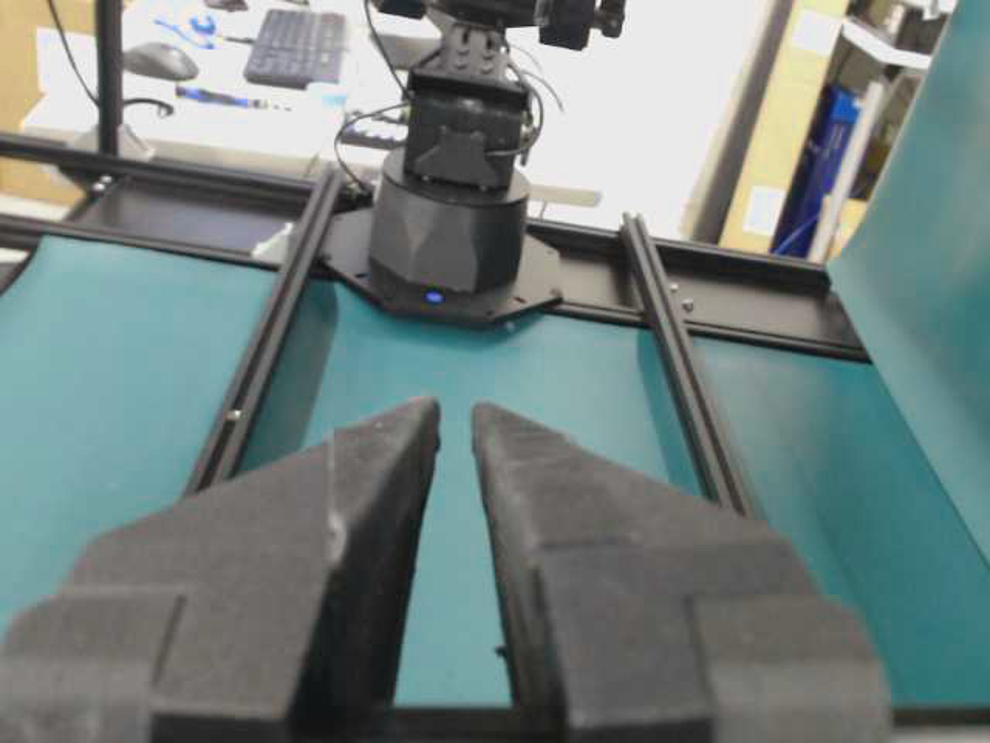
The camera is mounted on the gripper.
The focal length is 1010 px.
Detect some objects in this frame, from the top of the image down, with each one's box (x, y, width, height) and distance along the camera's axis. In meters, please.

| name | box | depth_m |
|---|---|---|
| cardboard box | [719, 0, 130, 252] | 2.277 |
| black computer keyboard | [244, 9, 101, 81] | 1.620 |
| blue box | [772, 85, 88, 172] | 2.495 |

